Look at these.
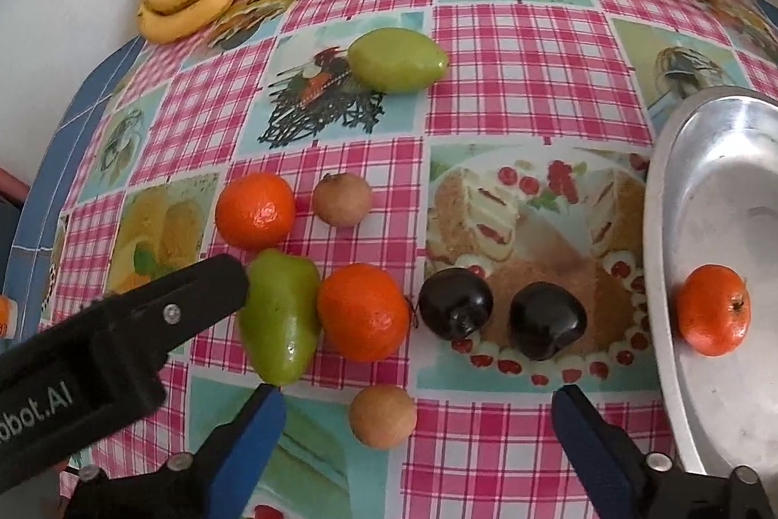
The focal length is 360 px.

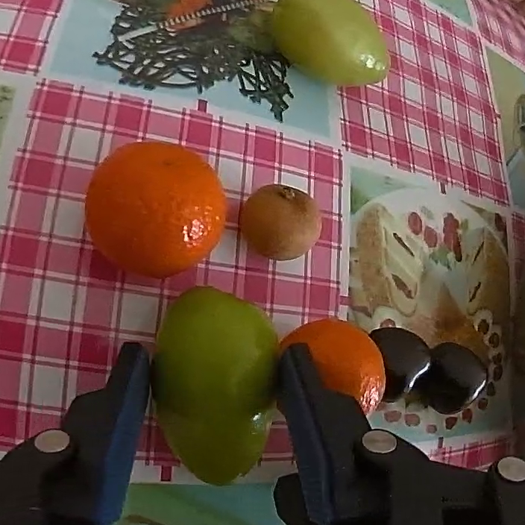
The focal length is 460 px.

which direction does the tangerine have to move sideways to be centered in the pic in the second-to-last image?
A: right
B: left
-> B: left
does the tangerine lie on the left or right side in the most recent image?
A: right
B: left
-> B: left
